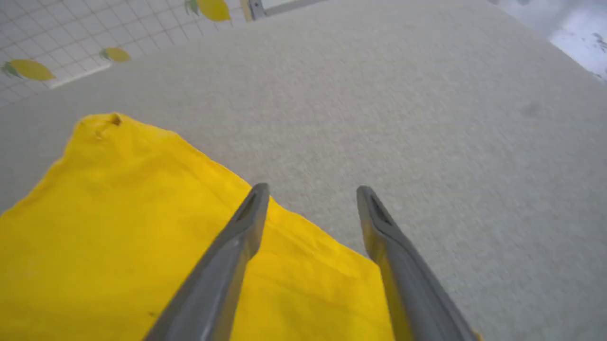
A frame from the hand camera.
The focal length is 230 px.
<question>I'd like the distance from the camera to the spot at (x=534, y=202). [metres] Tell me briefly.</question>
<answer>I'd say 0.16m.</answer>
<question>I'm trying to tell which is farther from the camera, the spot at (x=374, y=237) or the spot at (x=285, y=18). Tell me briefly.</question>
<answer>It would be the spot at (x=285, y=18).</answer>
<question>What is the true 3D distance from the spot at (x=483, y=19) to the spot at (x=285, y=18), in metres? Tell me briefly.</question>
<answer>About 0.24m apart.</answer>
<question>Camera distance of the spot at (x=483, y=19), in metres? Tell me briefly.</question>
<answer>Roughly 0.27m from the viewpoint.</answer>
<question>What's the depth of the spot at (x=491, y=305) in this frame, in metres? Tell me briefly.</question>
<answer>Close to 0.13m.</answer>
